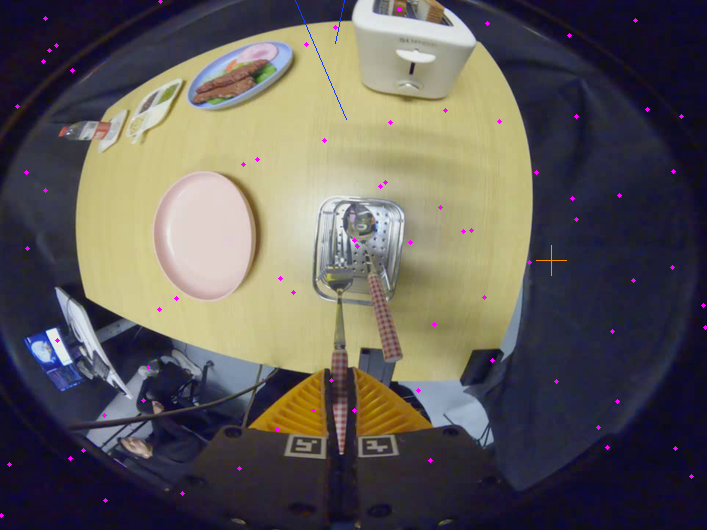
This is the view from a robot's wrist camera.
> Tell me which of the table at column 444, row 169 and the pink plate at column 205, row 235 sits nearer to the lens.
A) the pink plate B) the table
B
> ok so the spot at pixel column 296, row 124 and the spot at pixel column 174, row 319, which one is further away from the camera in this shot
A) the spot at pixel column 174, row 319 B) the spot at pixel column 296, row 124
A
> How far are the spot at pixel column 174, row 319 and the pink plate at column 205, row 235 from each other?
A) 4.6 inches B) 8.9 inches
B
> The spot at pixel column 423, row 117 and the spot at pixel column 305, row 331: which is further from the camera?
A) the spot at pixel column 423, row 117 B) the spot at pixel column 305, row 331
B
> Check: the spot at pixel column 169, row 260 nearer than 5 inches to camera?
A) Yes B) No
B
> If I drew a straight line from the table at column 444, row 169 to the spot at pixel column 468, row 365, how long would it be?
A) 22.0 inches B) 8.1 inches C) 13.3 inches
C
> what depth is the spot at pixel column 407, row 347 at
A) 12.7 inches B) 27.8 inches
A
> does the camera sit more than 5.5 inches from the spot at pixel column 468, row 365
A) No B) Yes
B
